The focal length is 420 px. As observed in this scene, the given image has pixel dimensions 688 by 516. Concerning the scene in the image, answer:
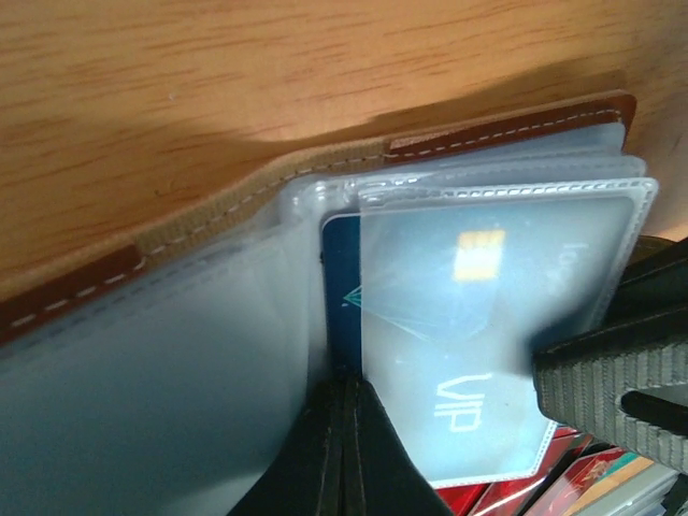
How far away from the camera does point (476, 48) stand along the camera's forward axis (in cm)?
7.1

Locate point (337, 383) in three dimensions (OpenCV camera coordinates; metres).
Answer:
(-0.001, 0.027, 0.089)

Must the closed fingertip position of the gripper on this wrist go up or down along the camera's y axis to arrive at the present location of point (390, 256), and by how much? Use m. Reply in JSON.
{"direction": "up", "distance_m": 0.034}

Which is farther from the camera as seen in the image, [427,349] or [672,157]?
[672,157]

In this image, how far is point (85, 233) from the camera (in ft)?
0.197

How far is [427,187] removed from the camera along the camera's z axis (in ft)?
0.227

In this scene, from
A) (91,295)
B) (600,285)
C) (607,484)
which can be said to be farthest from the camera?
(607,484)

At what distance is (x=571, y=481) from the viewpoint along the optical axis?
0.663 ft

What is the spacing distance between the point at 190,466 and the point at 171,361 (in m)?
0.028

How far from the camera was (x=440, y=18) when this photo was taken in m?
0.065

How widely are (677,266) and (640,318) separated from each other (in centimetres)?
2.0

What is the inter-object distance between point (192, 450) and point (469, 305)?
62mm

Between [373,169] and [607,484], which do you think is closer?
[373,169]

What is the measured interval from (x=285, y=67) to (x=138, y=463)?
0.250 ft

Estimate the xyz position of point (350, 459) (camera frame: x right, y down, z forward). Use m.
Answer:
(0.002, 0.031, 0.064)

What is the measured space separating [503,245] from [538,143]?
0.021 metres

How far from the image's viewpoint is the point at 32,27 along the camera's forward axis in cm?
4.7

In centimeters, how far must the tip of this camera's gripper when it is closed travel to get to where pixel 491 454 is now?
5.0

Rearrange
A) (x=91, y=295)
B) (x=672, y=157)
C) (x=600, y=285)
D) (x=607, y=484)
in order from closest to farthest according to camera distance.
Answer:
(x=91, y=295) < (x=600, y=285) < (x=672, y=157) < (x=607, y=484)

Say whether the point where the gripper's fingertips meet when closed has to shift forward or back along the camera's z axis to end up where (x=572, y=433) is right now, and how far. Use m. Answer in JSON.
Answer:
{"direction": "forward", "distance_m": 0.073}

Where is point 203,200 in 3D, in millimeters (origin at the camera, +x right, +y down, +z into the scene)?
(-21, -8, 64)

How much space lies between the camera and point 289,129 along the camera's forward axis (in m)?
0.065

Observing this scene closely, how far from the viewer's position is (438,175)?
0.070m

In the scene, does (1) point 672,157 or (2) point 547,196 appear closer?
(2) point 547,196

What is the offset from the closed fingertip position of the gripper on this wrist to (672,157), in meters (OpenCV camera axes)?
(0.087, -0.059, 0.014)

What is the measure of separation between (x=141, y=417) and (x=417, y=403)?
0.196 feet

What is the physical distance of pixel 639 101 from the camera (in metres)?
0.094
